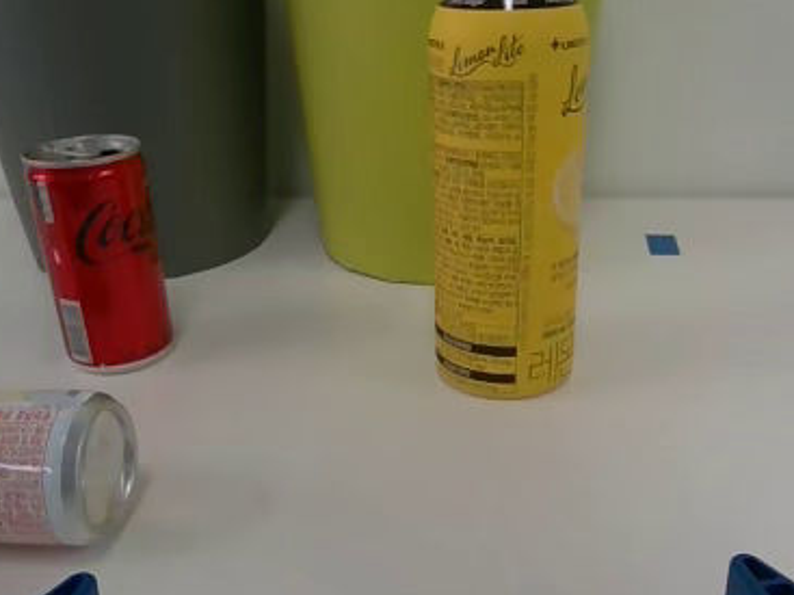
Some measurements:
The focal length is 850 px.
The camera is 192 mm above the table.
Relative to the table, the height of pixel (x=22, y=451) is 45 mm.
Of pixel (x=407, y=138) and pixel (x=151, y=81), pixel (x=407, y=138) is lower.
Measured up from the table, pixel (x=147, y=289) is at 38 mm.
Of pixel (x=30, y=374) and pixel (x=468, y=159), pixel (x=468, y=159) is higher.
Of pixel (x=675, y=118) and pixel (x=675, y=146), pixel (x=675, y=118) is higher.
